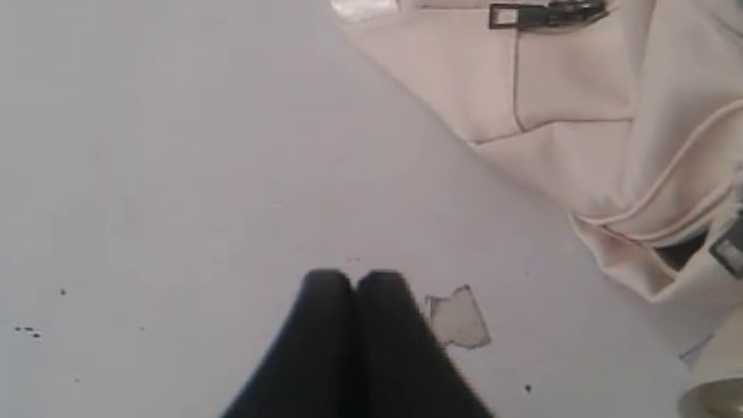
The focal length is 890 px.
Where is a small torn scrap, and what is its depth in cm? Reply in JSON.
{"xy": [453, 319], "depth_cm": 26.1}
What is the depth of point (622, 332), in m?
0.26
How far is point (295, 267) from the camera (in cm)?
26.7
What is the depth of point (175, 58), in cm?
30.6
